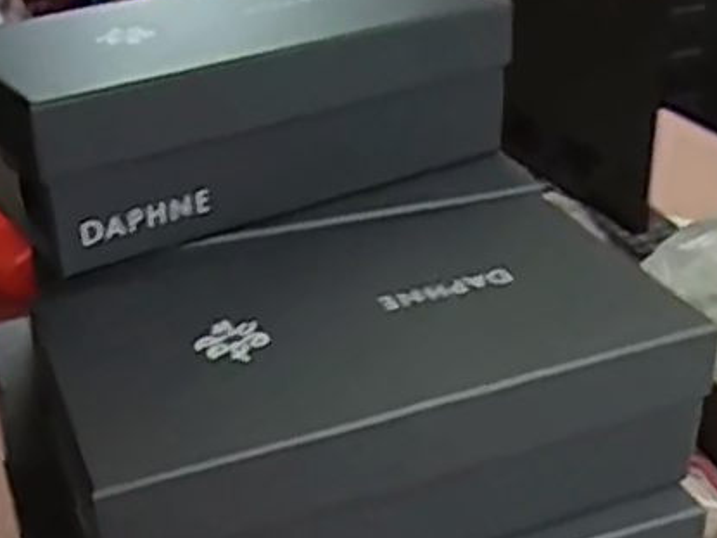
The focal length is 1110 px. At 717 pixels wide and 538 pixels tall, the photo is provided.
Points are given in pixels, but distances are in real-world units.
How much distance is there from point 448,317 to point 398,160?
130 millimetres

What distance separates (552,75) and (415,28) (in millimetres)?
462

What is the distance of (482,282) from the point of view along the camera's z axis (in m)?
0.575

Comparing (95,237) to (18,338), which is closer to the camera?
(95,237)

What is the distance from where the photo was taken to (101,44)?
25.17 inches

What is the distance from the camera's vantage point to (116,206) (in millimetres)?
565

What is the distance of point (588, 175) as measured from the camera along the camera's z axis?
1158 mm

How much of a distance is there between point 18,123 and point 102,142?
0.207 ft

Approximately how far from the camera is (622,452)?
1.802 feet

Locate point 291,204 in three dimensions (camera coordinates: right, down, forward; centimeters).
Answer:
(-3.8, -3.6, 63.2)

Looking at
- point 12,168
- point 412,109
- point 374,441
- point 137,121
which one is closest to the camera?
point 374,441

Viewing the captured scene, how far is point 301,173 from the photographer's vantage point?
629mm

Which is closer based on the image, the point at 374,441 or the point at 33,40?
the point at 374,441

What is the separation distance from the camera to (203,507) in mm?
454

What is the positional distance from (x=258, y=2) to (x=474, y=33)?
13.8 centimetres

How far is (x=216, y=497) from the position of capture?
0.455m

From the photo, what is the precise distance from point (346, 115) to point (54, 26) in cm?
17.9

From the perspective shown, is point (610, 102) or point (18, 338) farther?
point (610, 102)

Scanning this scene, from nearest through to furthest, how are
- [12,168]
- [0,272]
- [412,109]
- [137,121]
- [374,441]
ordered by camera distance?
[374,441] < [137,121] < [12,168] < [412,109] < [0,272]

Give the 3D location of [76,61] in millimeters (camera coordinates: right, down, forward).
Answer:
(-164, -121, 639)

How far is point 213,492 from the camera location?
1.490 feet

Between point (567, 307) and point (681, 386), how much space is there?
7.9 cm

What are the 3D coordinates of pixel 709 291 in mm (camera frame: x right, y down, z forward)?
(272, 17, 883)
